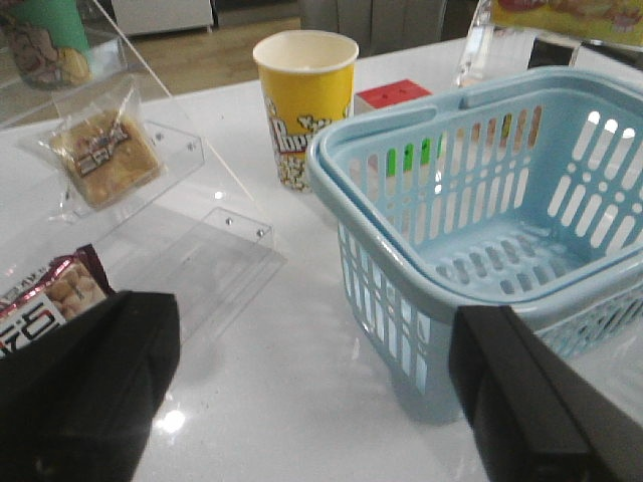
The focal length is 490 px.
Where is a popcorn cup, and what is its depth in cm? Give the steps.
Pixel: (304, 105)
Edges: (268, 116), (352, 99)
Apparent size = sqrt((352 - 268)^2 + (116 - 99)^2) = 86 px
Physical size: about 10.1 cm
Distance from the camera = focal length * physical size / apparent size = 490 * 10.1 / 86 = 57.5 cm
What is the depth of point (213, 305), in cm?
50.2
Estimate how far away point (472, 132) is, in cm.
48.3
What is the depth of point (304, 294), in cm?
51.1
